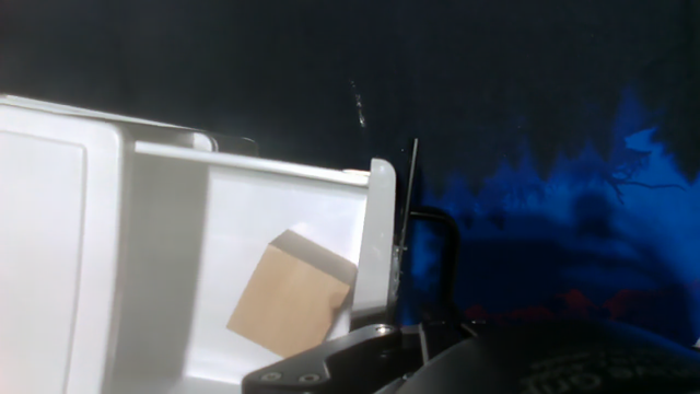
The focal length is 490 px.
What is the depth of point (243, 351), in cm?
31.0
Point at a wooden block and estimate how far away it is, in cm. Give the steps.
Pixel: (302, 280)
Endpoints: (267, 348), (320, 246)
Size in pixels = √((320 - 267)² + (348 - 246)²) = 115 px
True size ≈ 6.4 cm
Depth = focal length × true size / size in pixels = 490 × 6.4 / 115 = 27.3 cm
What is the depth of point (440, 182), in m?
0.40
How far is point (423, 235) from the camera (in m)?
0.40
